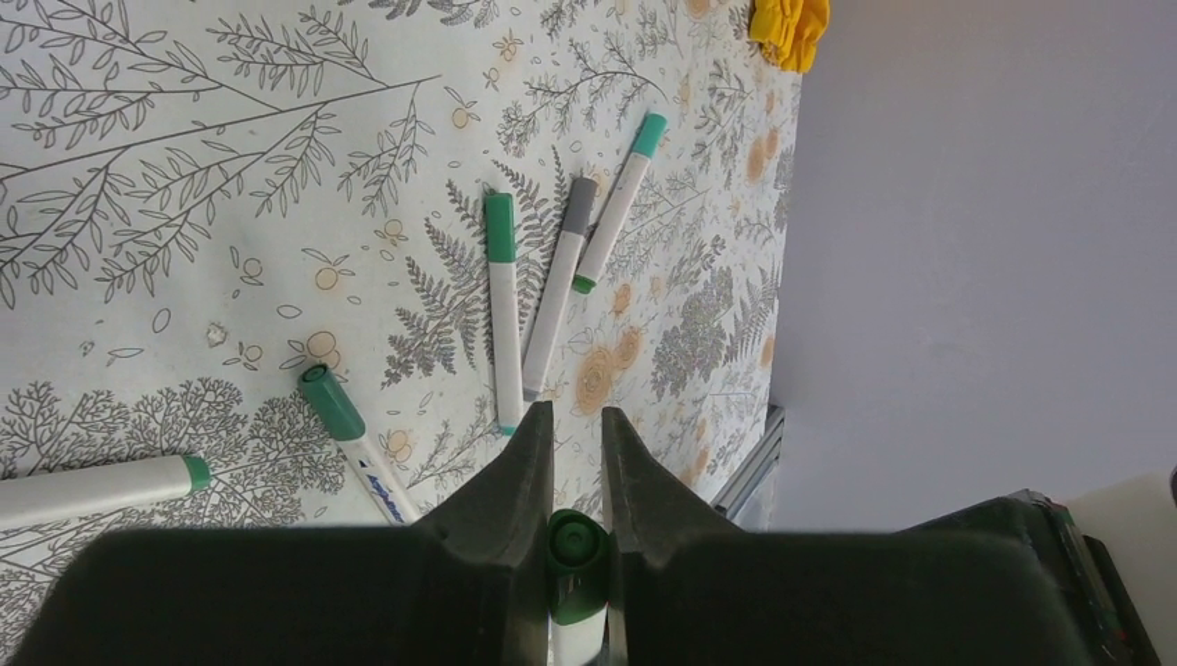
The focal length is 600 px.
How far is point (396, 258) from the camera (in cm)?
23.7
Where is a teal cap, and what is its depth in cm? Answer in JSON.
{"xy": [655, 124], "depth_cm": 36.4}
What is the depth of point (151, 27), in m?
0.156
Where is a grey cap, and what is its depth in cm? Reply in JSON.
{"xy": [578, 211], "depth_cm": 31.8}
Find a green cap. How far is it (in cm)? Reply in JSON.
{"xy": [321, 387], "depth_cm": 21.2}
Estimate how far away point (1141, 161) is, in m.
0.516
